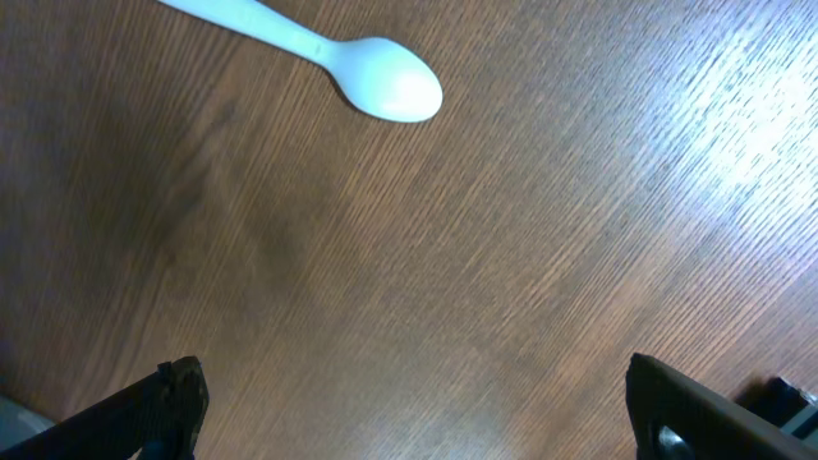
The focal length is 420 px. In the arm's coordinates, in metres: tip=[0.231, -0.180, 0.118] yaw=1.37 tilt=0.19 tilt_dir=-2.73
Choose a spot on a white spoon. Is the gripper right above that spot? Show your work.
White spoon: at (387, 82)
Spot straight below the gripper: (434, 230)
Gap right in the picture ≈ -0.022 m
Gap up in the picture ≈ 0.072 m
Picture right, in the arm's axes = (cos(yaw), sin(yaw)) = (cos(1.37), sin(1.37)) = (0.199, 0.980)
Picture up, in the arm's axes = (-sin(yaw), cos(yaw)) = (-0.980, 0.199)
Move = gap right × picture right + gap up × picture up = -0.022 × (0.199, 0.980) + 0.072 × (-0.980, 0.199) = (-0.075, -0.007) m
Target = tip + move = (0.231, -0.180) + (-0.075, -0.007) = (0.156, -0.187) m
Distance to move = √((-0.075)² + (-0.007)²) = 0.075 m
Lined up (within 0.02 m)? 0.075 ≥ 0.02, so no
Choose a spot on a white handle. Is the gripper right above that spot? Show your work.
White handle: at (299, 44)
Spot straight below the gripper: (434, 230)
Gap right in the picture ≈ -0.065 m
Gap up in the picture ≈ 0.091 m
Picture right, in the arm's axes = (cos(yaw), sin(yaw)) = (cos(1.37), sin(1.37)) = (0.199, 0.980)
Picture up, in the arm's axes = (-sin(yaw), cos(yaw)) = (-0.980, 0.199)
Move = gap right × picture right + gap up × picture up = -0.065 × (0.199, 0.980) + 0.091 × (-0.980, 0.199) = (-0.102, -0.046) m
Target = tip + move = (0.231, -0.180) + (-0.102, -0.046) = (0.129, -0.226) m
Distance to move = √((-0.102)² + (-0.046)²) = 0.112 m
Lined up (within 0.02 m)? 0.112 ≥ 0.02, so no
